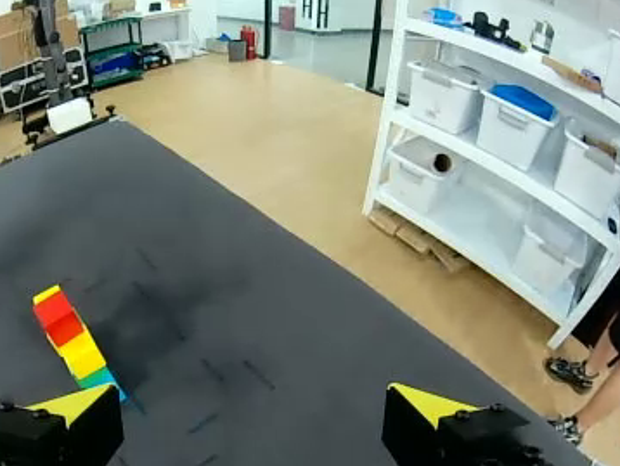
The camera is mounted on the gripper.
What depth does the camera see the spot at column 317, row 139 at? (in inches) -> Its depth is about 92.9 inches.
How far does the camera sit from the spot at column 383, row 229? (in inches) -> Roughly 66.7 inches from the viewpoint.
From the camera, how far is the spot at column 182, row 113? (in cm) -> Its depth is about 254.9 centimeters.
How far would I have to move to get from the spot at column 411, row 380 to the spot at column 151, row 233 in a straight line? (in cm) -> The distance is about 39.7 centimeters.
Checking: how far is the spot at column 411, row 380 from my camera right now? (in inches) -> Maybe 14.1 inches.
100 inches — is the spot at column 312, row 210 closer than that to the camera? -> Yep
